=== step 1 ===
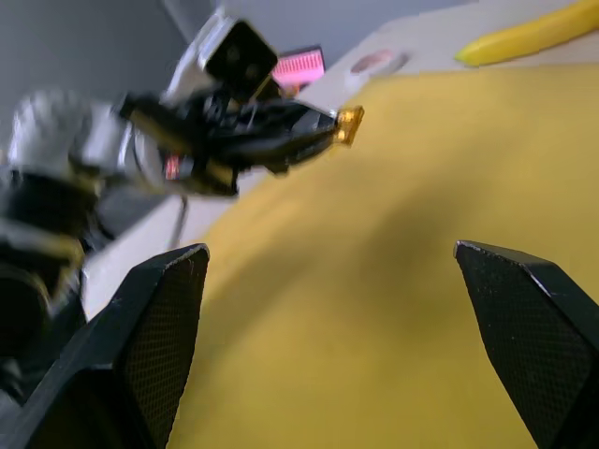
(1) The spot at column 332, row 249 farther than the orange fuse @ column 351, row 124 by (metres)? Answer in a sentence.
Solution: I'd say 0.145 metres.
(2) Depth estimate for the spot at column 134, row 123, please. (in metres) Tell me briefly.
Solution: About 0.184 metres from the camera.
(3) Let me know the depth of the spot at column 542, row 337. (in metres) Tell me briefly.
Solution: Depth: 0.067 metres.
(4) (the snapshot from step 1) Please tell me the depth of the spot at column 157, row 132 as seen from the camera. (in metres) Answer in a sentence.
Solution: It's roughly 0.189 metres from the lens.
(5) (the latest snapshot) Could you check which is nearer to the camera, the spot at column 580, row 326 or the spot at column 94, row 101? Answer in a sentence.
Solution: The spot at column 580, row 326 is closer.
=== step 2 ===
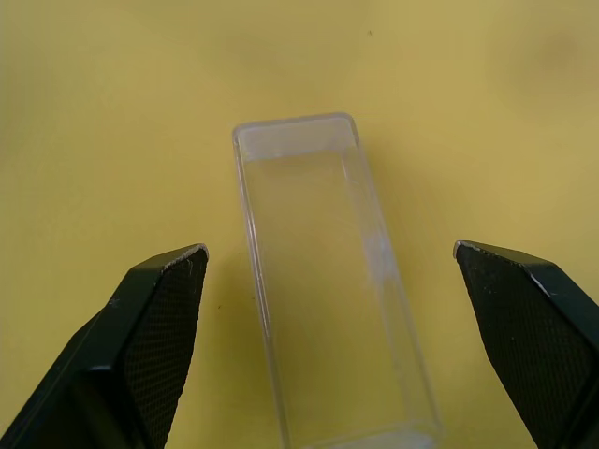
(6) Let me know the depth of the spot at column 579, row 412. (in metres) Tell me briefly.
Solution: Estimated at 0.060 metres.
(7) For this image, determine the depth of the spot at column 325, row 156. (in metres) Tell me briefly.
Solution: 0.134 metres.
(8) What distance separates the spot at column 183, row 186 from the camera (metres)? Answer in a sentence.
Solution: It's roughly 0.125 metres from the lens.
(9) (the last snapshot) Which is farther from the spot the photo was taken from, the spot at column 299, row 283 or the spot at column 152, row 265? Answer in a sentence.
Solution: I'd go with the spot at column 299, row 283.
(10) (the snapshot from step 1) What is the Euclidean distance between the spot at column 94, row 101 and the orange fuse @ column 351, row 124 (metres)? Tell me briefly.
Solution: Somewhere around 0.198 metres.
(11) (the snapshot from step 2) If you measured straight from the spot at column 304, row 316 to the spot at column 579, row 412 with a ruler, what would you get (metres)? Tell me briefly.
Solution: Looks like 0.068 metres.
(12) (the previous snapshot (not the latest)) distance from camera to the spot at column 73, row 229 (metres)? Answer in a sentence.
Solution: That's 0.274 metres.
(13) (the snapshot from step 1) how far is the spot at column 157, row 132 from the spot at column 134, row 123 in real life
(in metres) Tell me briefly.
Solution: Roughly 0.012 metres.
